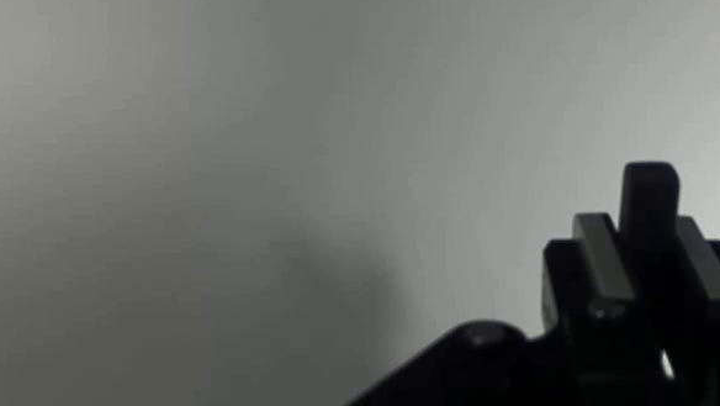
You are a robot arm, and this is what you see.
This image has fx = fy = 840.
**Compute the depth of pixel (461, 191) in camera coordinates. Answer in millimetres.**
278 millimetres

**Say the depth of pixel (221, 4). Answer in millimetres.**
301 millimetres

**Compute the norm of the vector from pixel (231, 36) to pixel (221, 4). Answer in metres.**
0.013 metres

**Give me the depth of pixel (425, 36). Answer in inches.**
11.6 inches

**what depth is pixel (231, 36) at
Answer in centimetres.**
29.8 centimetres

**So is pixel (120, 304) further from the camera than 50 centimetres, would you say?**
no

